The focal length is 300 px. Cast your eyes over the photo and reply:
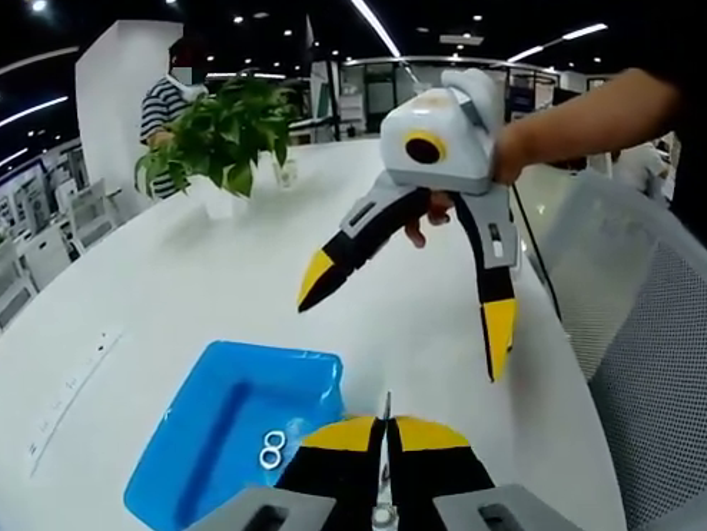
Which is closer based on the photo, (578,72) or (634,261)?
(634,261)

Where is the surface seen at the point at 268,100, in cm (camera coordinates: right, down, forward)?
(-19.8, -37.0, 59.0)

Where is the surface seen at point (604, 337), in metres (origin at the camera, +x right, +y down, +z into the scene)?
(0.287, 0.080, 0.251)

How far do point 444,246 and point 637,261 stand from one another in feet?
0.95

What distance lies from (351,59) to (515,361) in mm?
6593

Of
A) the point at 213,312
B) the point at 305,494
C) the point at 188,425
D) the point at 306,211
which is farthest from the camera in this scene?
the point at 306,211

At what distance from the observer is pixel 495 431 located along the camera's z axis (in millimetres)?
189

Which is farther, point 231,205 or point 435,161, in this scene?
point 231,205

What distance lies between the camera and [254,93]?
589mm

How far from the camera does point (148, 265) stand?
52.8 cm

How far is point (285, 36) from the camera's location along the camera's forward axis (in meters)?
3.71

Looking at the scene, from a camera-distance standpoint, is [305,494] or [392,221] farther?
[392,221]

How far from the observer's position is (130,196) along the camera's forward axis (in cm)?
228.9

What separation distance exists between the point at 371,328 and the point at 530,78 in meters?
6.58

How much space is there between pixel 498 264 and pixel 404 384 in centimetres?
13.5

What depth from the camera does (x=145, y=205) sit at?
2403mm

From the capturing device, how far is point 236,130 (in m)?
0.51

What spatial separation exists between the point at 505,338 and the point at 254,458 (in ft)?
0.67

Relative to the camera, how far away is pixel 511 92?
15.522 ft

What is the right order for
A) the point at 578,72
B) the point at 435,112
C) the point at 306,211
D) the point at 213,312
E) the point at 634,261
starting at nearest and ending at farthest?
the point at 435,112, the point at 634,261, the point at 213,312, the point at 306,211, the point at 578,72

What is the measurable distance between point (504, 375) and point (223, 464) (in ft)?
0.83

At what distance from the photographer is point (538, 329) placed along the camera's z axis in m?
0.28

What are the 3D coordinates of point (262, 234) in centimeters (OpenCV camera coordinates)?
(-17.9, -6.3, 57.5)
